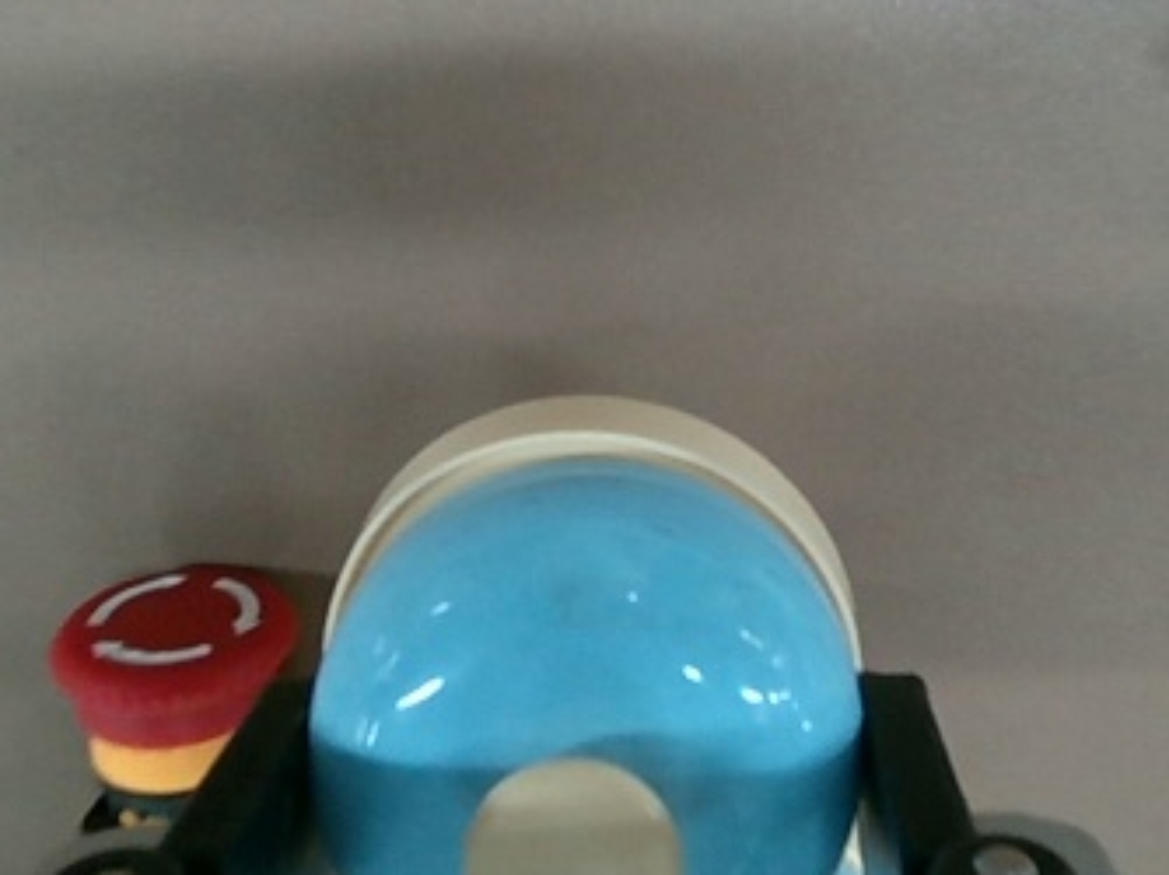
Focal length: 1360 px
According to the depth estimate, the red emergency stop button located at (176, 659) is 0.214 m from the camera.
